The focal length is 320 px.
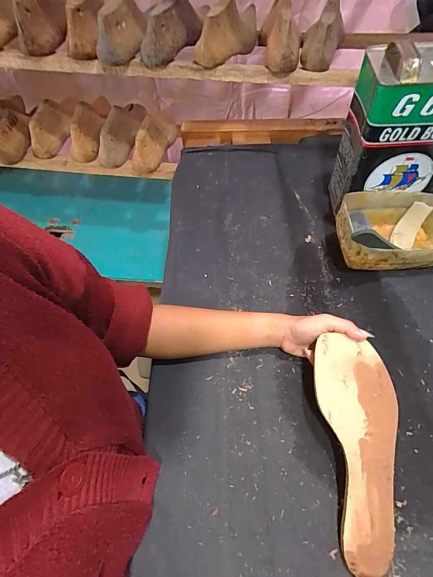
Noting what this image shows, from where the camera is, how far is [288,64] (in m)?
0.522

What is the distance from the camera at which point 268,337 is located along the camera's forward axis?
41.3 cm

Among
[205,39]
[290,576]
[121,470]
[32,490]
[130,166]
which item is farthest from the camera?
[130,166]

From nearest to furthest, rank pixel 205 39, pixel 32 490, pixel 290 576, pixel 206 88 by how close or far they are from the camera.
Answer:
1. pixel 32 490
2. pixel 290 576
3. pixel 205 39
4. pixel 206 88

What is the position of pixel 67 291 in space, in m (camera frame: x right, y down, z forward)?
(-0.132, 0.003, 0.287)

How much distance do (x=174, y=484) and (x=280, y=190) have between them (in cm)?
54.6

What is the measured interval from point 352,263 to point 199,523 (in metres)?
0.412

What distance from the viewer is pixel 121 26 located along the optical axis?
54.1cm

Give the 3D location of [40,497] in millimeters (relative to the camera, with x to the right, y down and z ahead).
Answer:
(-109, 130, 197)

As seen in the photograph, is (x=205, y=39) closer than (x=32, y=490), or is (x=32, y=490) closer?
(x=32, y=490)

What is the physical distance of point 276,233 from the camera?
1.880 ft

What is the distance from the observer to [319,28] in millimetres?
503

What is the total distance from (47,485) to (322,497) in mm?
294

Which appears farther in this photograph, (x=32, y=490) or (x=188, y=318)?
(x=188, y=318)

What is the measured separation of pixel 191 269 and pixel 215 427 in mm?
252

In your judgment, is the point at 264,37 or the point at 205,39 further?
the point at 264,37

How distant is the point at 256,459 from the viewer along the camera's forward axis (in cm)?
37.2

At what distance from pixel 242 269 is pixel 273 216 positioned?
0.462 ft

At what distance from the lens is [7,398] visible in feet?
0.671

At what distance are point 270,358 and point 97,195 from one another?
89.7 cm

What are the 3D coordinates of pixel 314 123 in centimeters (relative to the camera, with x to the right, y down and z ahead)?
(23.7, -39.7, 75.7)

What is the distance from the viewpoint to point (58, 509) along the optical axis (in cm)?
20.3

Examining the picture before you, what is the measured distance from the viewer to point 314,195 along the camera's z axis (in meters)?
0.667
